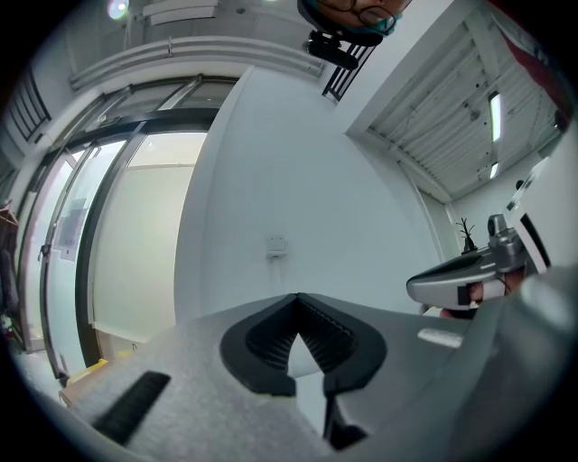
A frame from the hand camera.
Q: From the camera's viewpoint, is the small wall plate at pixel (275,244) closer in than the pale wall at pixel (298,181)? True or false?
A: true
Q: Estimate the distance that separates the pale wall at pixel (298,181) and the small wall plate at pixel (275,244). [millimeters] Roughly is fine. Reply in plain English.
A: approx 380 millimetres
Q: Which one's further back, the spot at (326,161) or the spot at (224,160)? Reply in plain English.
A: The spot at (326,161) is the farther one.
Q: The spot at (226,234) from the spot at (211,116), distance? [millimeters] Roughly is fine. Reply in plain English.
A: I'd say 1314 millimetres.
